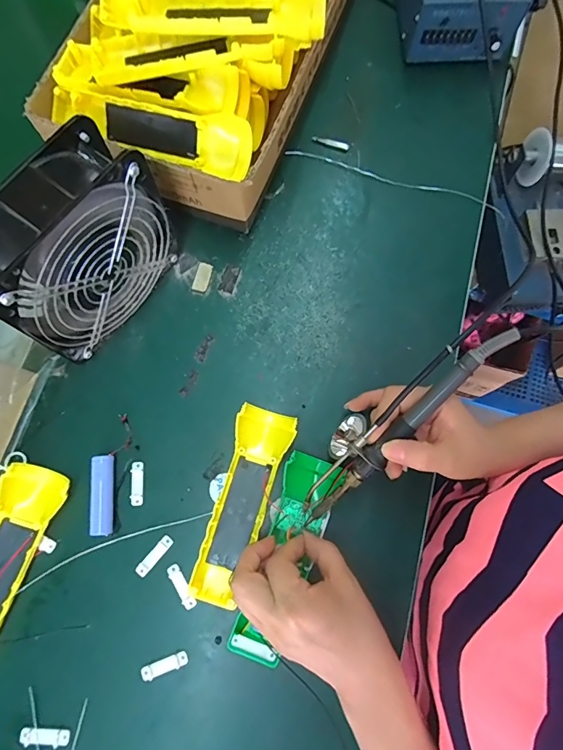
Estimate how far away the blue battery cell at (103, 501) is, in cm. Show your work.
Edges: (102, 455), (101, 536)
Actual size across the view ≈ 7.0 cm
Size in the image = √((102 - 101)² + (536 - 455)²) = 81 px
Focal length ≈ 430 px
Distance = focal length · actual size / size in the image = 430 · 7.0 / 81 = 37.2 cm
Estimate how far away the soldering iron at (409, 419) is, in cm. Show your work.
Edges: (308, 519), (516, 328)
Actual size across the view ≈ 21.1 cm
Size in the image = √((516 - 308)² + (519 - 328)²) = 282 px
Distance = focal length · actual size / size in the image = 430 · 21.1 / 282 = 32.2 cm
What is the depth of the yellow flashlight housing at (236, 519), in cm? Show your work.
Edges: (270, 411), (211, 605)
Actual size across the view ≈ 17.5 cm
Size in the image = √((270 - 211)² + (605 - 411)²) = 203 px
Distance = focal length · actual size / size in the image = 430 · 17.5 / 203 = 37.1 cm
